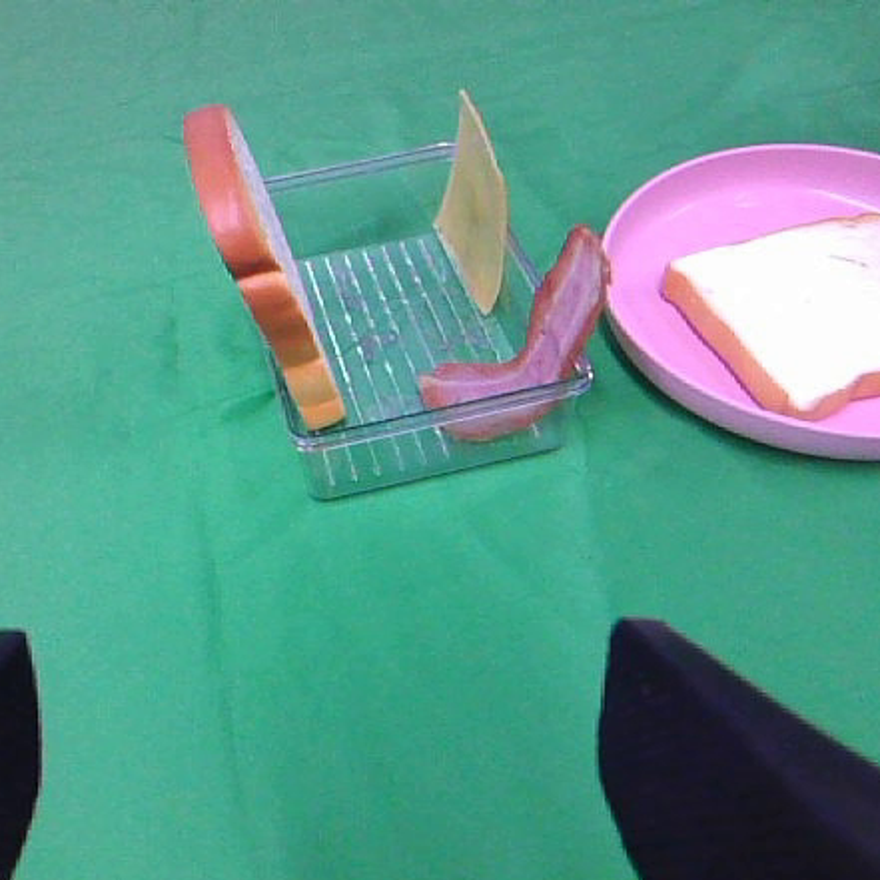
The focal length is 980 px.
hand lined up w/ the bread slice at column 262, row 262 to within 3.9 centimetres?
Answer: Yes.
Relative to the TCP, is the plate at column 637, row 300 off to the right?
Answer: Yes.
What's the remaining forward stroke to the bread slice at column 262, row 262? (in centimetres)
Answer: Roughly 29.1 centimetres.
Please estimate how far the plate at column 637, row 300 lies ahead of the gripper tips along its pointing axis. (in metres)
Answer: Roughly 0.394 metres.
